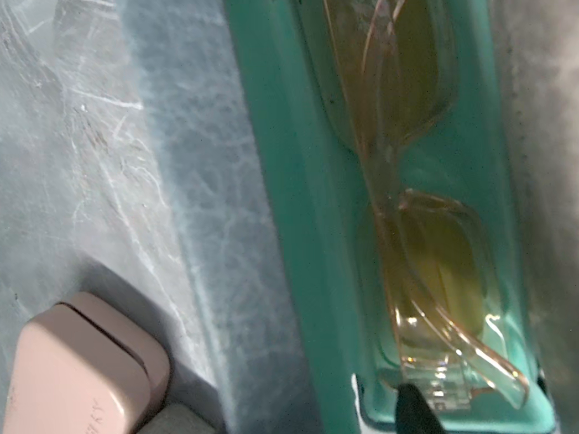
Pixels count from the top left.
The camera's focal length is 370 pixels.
(1) Estimate depth: the teal tray at (471,48). Round it. Say it as you would aloud.
Solution: eleven centimetres
(2) How far into the scene is pixel (56,1), counting from the camera? Round it. Say it as you would aloud.
Solution: seventeen centimetres
(3) Estimate depth: pixel (500,313). Round it. Say it as you would aloud.
Solution: twelve centimetres
(4) Which is nearer in depth, pixel (154,251) or pixel (178,39)?
Solution: pixel (178,39)
